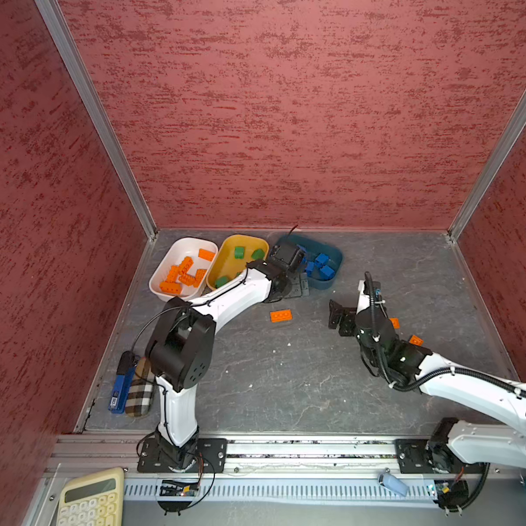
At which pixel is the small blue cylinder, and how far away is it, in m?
(387, 479), 0.694 m
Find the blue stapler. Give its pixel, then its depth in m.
(122, 385), 0.827 m
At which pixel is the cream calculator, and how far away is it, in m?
(94, 498), 0.690 m
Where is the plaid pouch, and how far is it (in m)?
(140, 399), 0.803 m
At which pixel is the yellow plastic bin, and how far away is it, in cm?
(232, 254), 116.2 cm
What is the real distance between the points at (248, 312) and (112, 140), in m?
0.668
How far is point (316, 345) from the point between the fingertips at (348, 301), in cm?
19.2
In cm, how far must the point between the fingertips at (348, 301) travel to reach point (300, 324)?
21.3
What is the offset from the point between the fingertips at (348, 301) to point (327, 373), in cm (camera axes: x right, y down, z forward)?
-4.9, 20.8, 5.2
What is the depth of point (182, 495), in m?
0.737
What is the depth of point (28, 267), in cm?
68.6
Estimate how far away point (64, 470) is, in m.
0.738
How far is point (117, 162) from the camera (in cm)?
101.5
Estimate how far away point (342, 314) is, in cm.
75.0
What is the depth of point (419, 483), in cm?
72.8
